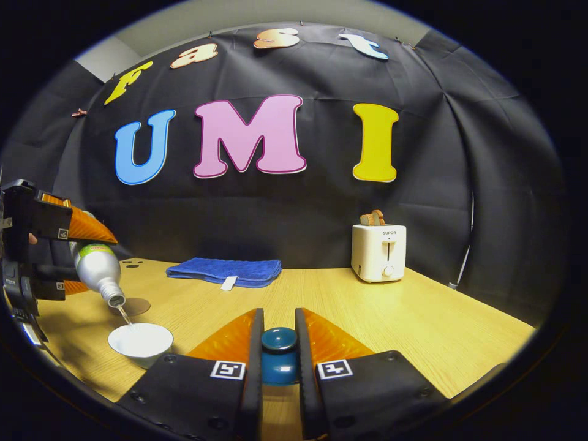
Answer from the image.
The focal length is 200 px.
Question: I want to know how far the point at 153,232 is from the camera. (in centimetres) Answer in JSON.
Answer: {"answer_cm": 64}

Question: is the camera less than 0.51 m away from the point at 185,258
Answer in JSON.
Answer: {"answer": false}

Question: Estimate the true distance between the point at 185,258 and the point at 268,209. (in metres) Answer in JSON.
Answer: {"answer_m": 0.40}

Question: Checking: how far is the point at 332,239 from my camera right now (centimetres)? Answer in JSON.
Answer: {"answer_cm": 67}

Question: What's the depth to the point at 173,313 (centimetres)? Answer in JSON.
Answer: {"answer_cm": 28}

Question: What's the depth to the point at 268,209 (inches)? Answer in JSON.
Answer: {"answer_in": 25}

